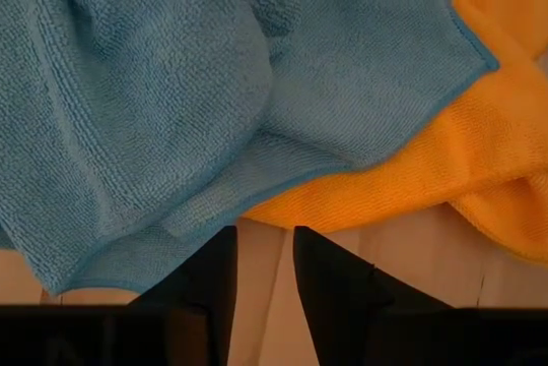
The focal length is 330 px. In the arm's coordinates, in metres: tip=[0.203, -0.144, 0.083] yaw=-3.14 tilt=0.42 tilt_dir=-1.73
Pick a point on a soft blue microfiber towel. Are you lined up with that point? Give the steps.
Soft blue microfiber towel: pixel (158, 110)
Spot straight below the gripper: (246, 228)
Offset right in the picture ≈ -0.041 m
Offset up in the picture ≈ 0.050 m
Picture right, in the arm's axes = (cos(yaw), sin(yaw)) = (cos(-3.14), sin(-3.14)) = (-1.000, -0.002)
Picture up, in the arm's axes = (-sin(yaw), cos(yaw)) = (0.002, -1.000)
Move = offset right · picture right + offset up · picture up = -0.041 · (-1.000, -0.002) + 0.050 · (0.002, -1.000) = (0.041, -0.050) m
Goal = tip + move = (0.203, -0.144) + (0.041, -0.050) = (0.244, -0.194) m
Length of the move = √(0.041² + (-0.050)²) = 0.065 m
Lined up (within 0.02 m)? 0.065 ≥ 0.02, so no
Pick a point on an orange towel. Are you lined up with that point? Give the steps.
Orange towel: pixel (481, 162)
Spot straight below the gripper: (246, 228)
Offset right in the picture ≈ 0.131 m
Offset up in the picture ≈ 0.038 m
Picture right, in the arm's axes = (cos(yaw), sin(yaw)) = (cos(-3.14), sin(-3.14)) = (-1.000, -0.002)
Picture up, in the arm's axes = (-sin(yaw), cos(yaw)) = (0.002, -1.000)
Move = offset right · picture right + offset up · picture up = 0.131 · (-1.000, -0.002) + 0.038 · (0.002, -1.000) = (-0.131, -0.038) m
Goal = tip + move = (0.203, -0.144) + (-0.131, -0.038) = (0.072, -0.182) m
Length of the move = √((-0.131)² + (-0.038)²) = 0.136 m
Lined up (within 0.02 m)? 0.136 ≥ 0.02, so no
